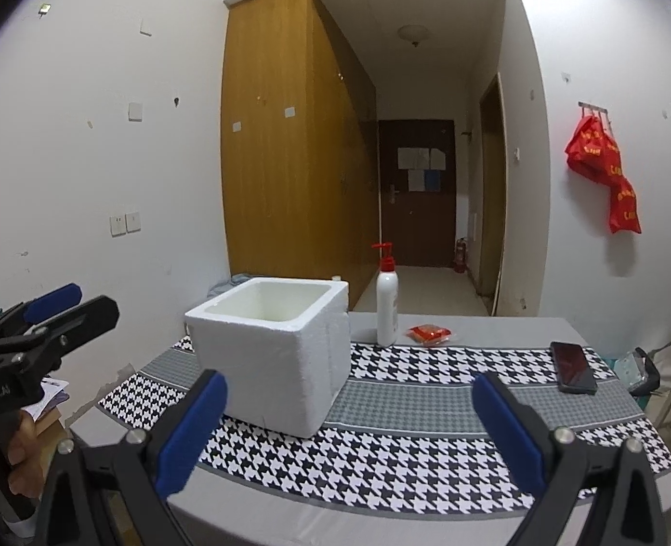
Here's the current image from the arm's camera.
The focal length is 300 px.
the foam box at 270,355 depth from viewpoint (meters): 0.31
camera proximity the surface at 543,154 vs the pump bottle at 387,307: pump bottle at 387,307
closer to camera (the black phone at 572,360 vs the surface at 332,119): black phone at 572,360
